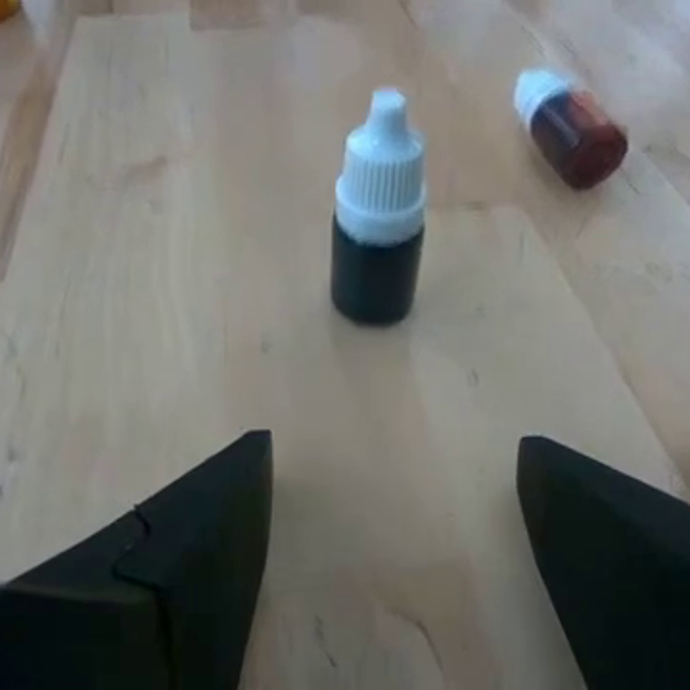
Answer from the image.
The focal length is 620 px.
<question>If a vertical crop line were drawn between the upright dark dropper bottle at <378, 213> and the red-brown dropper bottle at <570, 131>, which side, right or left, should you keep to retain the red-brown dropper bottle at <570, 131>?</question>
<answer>right</answer>
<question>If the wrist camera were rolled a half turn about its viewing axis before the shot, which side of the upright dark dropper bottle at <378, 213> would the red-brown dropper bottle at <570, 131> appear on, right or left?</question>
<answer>left</answer>
